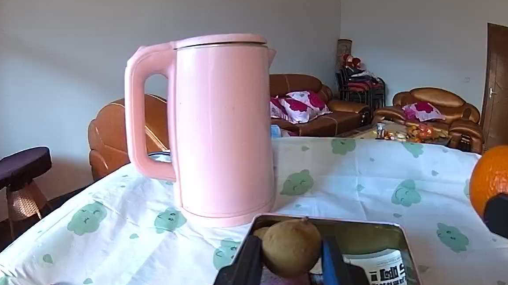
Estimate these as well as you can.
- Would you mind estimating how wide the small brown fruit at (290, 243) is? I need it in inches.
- 0.9 inches.
